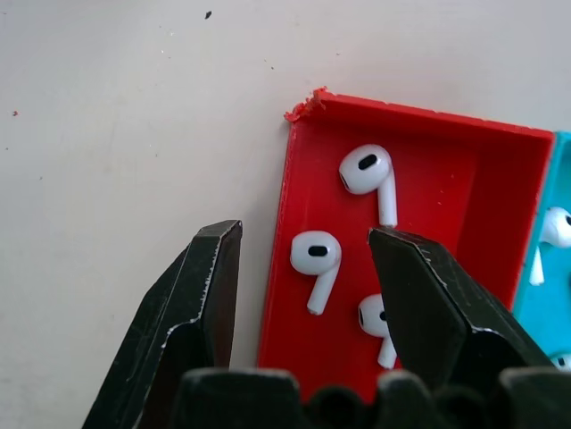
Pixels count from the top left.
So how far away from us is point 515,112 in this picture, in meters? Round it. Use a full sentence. Point 515,112 lies at roughly 0.13 meters from the camera.
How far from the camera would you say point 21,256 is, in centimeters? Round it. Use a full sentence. The distance between the lens and point 21,256 is 13 centimeters.
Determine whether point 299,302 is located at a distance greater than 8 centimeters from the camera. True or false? True
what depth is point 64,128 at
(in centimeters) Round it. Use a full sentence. The range from the camera to point 64,128 is 12 centimeters.
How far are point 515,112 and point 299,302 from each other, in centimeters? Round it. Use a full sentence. distance from point 515,112 to point 299,302 is roughly 11 centimeters
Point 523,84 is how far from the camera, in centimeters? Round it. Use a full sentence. From where the picture was taken, point 523,84 is about 13 centimeters away.
